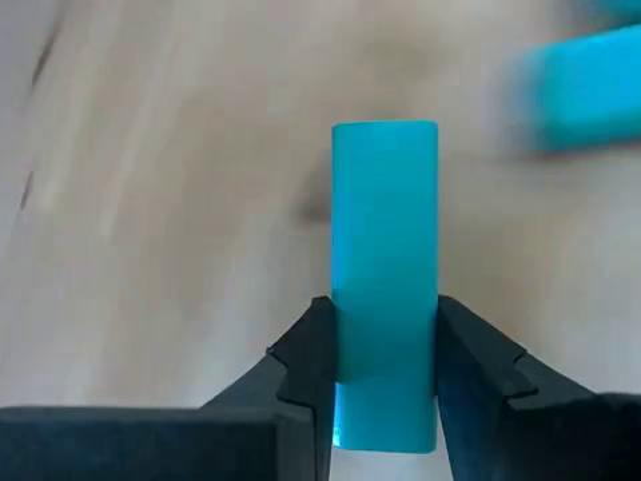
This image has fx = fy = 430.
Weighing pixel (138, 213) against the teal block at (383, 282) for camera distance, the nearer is the teal block at (383, 282).
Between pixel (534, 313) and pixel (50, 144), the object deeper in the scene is pixel (50, 144).
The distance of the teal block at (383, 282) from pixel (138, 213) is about 3.5 inches.
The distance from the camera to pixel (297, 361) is 2.8 inches.
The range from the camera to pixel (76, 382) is 5.7 inches.
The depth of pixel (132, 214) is 5.7 inches.
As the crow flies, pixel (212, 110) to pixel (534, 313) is 4.4 inches.
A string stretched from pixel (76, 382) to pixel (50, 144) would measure 3.3 inches.
